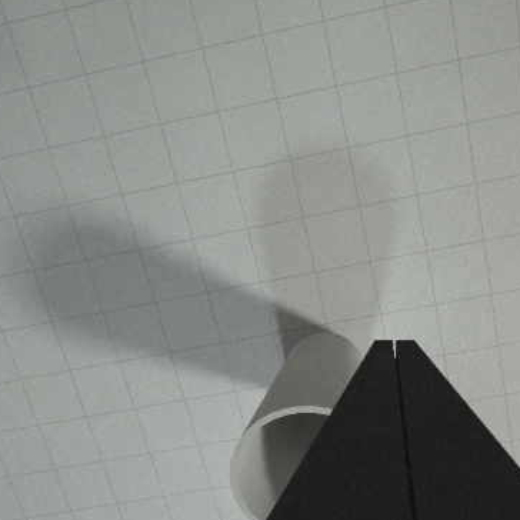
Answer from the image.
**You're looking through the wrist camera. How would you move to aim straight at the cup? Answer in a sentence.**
Slide 4.6 centimetres to the left and 11.6 centimetres down.

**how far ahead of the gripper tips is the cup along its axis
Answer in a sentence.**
It's 9.2 centimetres.

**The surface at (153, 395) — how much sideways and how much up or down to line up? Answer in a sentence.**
That's 13.7 centimetres to the left and 12.6 centimetres down.

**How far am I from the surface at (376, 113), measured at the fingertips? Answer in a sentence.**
The gap is 17.4 centimetres.

